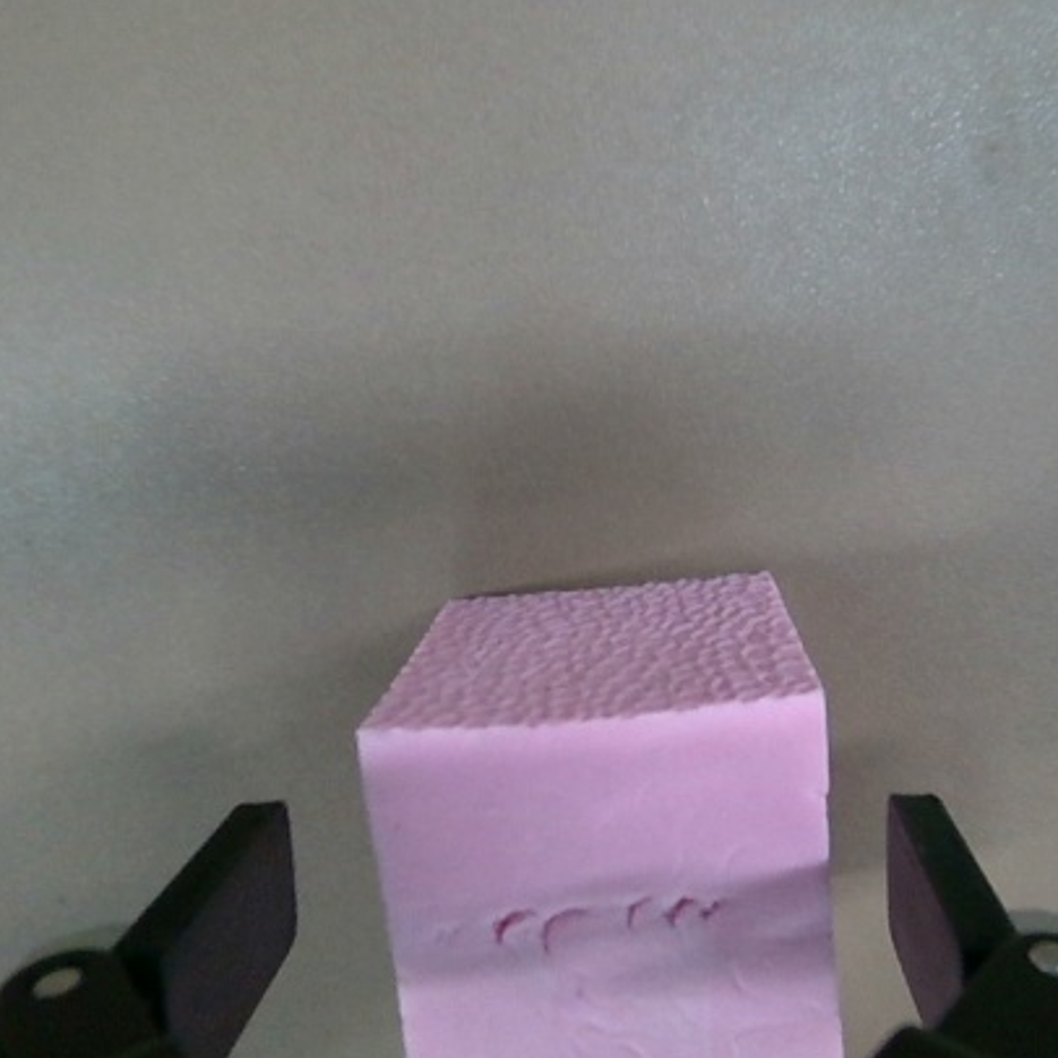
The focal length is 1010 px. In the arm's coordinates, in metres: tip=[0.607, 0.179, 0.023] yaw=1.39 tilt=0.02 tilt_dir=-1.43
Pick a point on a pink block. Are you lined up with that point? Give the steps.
Pink block: at (600, 835)
Spot straight below the gripper: (591, 816)
Error right in the picture ≈ 0.004 m
Error up in the picture ≈ 0.015 m
Picture right, in the arm's axes = (cos(yaw), sin(yaw)) = (cos(1.39), sin(1.39)) = (0.180, 0.984)
Picture up, in the arm's axes = (-sin(yaw), cos(yaw)) = (-0.984, 0.180)
Move = error right · picture right + error up · picture up = 0.004 · (0.180, 0.984) + 0.015 · (-0.984, 0.180) = (-0.014, 0.007) m
New position = tip + move = (0.607, 0.179) + (-0.014, 0.007) = (0.593, 0.186) m
Distance to move = √((-0.014)² + 0.007²) = 0.016 m
Lined up (within 0.02 m)? 0.016 < 0.02, so yes
